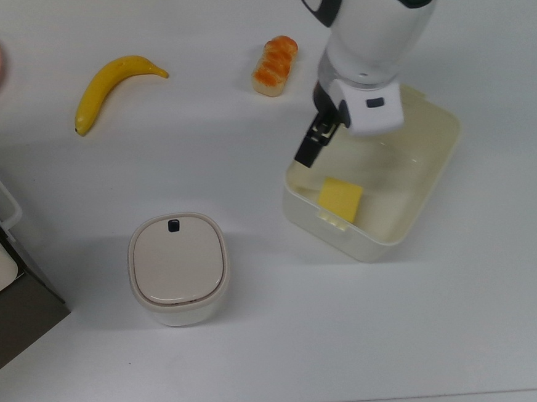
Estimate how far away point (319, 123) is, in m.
0.723
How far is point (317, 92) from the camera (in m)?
0.696
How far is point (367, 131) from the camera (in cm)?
62.3
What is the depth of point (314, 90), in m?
0.702
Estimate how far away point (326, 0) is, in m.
0.573
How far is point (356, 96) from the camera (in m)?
0.619
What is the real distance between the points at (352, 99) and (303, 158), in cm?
15.1
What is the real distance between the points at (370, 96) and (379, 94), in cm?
1.2
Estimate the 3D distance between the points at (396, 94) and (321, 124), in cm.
12.1
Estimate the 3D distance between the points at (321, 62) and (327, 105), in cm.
6.0
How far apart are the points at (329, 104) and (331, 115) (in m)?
0.020
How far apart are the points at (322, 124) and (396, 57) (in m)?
0.170
